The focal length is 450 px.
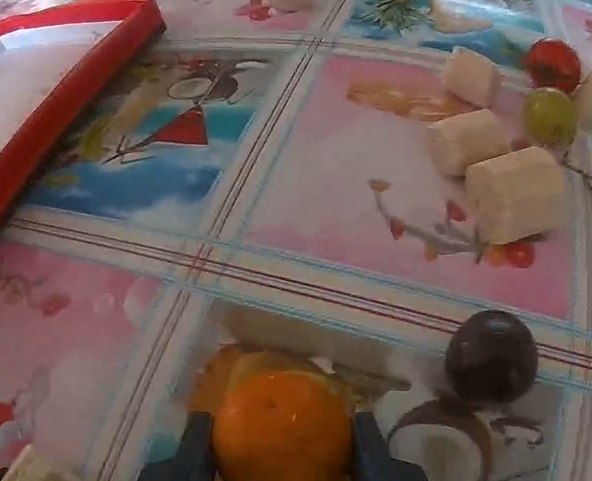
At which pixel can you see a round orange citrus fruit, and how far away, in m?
(281, 438), 0.098 m

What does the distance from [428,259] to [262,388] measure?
0.253 ft

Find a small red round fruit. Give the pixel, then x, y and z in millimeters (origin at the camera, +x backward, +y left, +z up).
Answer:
(554, 62), at (-183, -125, 92)

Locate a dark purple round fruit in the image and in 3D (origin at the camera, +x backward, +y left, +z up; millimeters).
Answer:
[491, 358], at (-111, -53, -30)

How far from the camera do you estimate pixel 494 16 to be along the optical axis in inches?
9.78

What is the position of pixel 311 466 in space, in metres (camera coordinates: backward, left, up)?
(-0.097, -0.004, -0.053)

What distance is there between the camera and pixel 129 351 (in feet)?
0.472

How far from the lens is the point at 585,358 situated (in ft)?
0.408

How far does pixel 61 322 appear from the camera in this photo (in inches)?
6.04

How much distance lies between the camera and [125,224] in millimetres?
177

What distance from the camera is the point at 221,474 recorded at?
0.336ft

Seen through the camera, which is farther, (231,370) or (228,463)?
(231,370)

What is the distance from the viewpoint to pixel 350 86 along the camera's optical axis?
0.210m

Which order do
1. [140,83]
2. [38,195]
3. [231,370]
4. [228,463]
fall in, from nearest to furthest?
[228,463]
[231,370]
[38,195]
[140,83]

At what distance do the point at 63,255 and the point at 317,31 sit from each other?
7.20 inches

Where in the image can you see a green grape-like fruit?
(549, 116)

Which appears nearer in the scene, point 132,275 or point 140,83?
point 132,275

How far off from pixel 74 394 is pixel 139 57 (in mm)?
207

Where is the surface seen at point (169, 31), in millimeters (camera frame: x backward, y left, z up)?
(-271, 82, 143)

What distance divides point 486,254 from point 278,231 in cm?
7.6

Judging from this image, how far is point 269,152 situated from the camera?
0.622 ft
